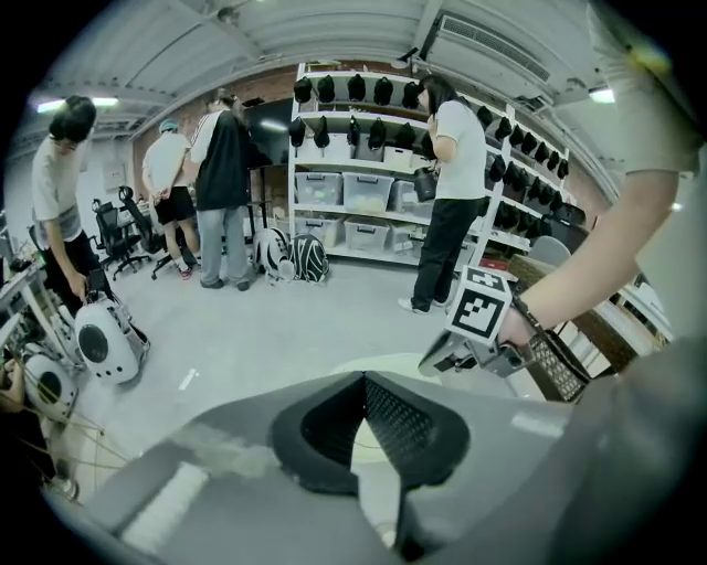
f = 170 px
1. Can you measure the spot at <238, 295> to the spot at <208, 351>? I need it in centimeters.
about 56.0 cm
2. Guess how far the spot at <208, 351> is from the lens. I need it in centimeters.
about 70.1 cm
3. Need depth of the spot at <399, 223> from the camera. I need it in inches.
about 62.8 in
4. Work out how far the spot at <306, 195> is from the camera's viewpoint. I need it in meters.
about 1.456 m
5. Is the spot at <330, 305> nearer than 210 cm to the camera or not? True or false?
true
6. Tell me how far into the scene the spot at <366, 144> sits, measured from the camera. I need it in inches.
about 45.3 in
